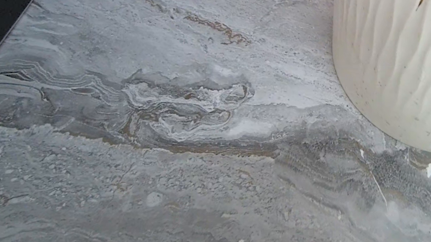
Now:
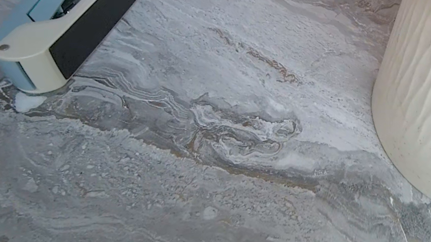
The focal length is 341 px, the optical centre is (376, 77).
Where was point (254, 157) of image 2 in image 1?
[201, 131]
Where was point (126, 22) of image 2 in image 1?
[37, 5]
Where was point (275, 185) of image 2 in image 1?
[228, 157]
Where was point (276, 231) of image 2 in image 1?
[232, 206]
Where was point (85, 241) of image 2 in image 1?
out of view
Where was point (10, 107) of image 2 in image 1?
out of view
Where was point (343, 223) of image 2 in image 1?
[308, 185]
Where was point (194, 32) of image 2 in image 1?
[119, 5]
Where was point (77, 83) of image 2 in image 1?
out of view
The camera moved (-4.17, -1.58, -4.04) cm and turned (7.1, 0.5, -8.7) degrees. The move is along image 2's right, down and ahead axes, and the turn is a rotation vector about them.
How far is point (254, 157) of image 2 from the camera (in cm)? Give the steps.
Same point in image 1: (201, 131)
Lens distortion: small, but non-square pixels can throw off triangulation
Depth ≈ 31.6 cm
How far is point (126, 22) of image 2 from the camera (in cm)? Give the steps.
Same point in image 1: (37, 5)
Lens distortion: small
With the camera's turn undone = (37, 5) rotated by (-7.1, -0.5, 8.7) degrees = (52, -2)
Shift in x = 52 − 126 = -74 px
Pixels from centre = 52 − 376 = -324 px
Depth = (focal length × move right − pixels from centre × move ahead) / shift = (341 × (-4.17) − (-324) × (-4.04)) / (-74) = (-1421.97 − 1308.96) / (-74) = -2730.93 / (-74) = 36.9 cm
